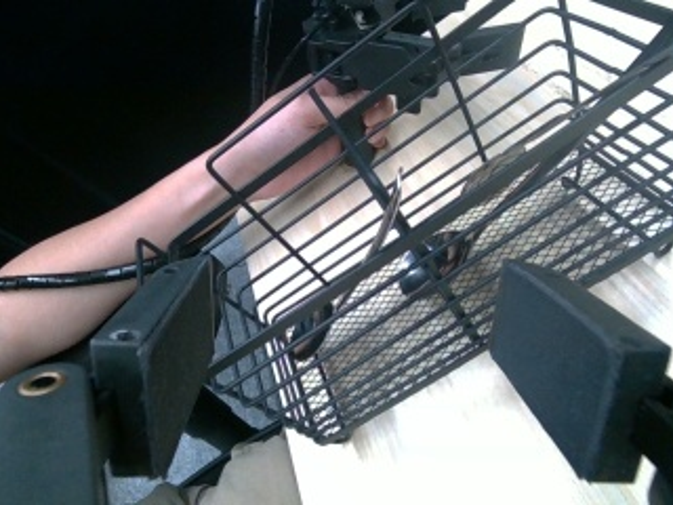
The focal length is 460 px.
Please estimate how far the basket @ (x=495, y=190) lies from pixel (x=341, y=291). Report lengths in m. 0.058
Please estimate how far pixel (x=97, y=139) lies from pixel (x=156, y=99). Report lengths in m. 0.187
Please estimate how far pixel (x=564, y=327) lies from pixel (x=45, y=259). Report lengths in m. 0.363
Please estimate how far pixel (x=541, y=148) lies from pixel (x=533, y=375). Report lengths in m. 0.082
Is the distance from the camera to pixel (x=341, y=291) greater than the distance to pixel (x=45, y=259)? No.
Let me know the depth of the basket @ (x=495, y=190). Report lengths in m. 0.146
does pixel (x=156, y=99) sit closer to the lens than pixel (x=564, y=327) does No.
